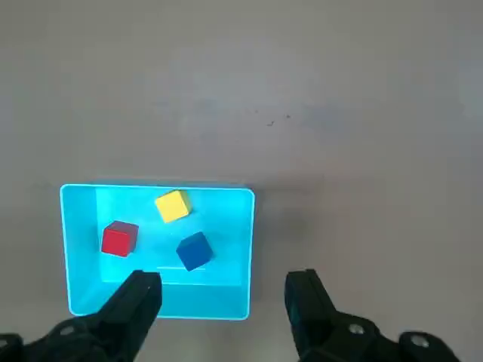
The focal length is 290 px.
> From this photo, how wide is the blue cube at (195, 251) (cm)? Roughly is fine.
6 cm
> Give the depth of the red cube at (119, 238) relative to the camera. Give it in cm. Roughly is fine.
54 cm
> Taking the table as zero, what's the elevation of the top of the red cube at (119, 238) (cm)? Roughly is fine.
5 cm
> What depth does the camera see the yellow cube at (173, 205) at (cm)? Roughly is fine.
53 cm
